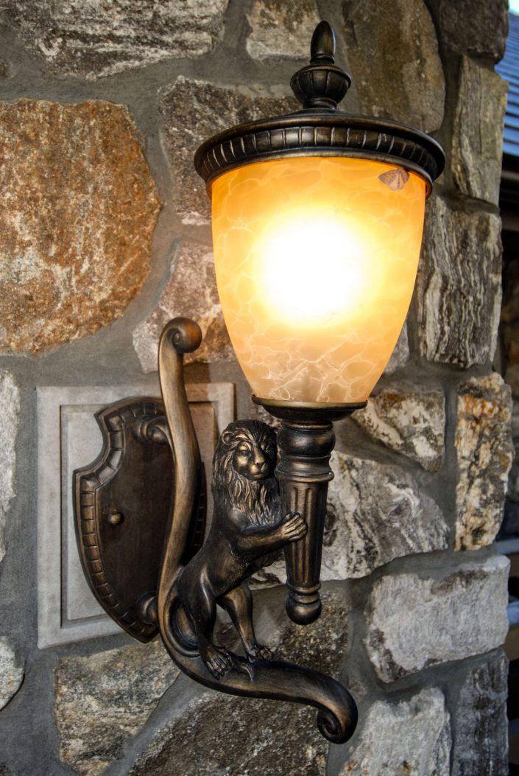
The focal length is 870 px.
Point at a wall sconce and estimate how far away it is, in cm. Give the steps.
Pixel: (297, 364)
Opposite edges: (182, 668), (329, 27)
Size in the image = sqrt((329 - 182)**2 + (668 - 27)**2) = 658 px
Physical size ~ 44.0 cm
Depth = focal length * physical size / size in the image = 870 * 44.0 / 658 = 58.2 cm
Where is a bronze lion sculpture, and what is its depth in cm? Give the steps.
Pixel: (238, 542)
Opposite edges: (212, 674), (258, 423)
Size in the image = sqrt((258 - 212)**2 + (674 - 423)**2) = 255 px
Physical size ~ 18.2 cm
Depth = focal length * physical size / size in the image = 870 * 18.2 / 255 = 62.1 cm
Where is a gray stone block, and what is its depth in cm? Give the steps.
Pixel: (371, 521)
Opposite edges: (255, 576), (427, 496)
Size in the image = sqrt((427 - 255)**2 + (576 - 496)**2) = 190 px
Physical size ~ 16.9 cm
Depth = focal length * physical size / size in the image = 870 * 16.9 / 190 = 77.4 cm
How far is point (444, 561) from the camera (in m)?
0.835
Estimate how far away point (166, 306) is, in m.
0.697
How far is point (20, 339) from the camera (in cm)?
65.4
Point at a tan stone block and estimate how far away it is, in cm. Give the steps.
Pixel: (483, 459)
Opposite edges: (476, 547), (489, 376)
Size in the image = sqrt((489 - 476)**2 + (547 - 376)**2) = 171 px
Physical size ~ 16.8 cm
Depth = focal length * physical size / size in the image = 870 * 16.8 / 171 = 85.5 cm
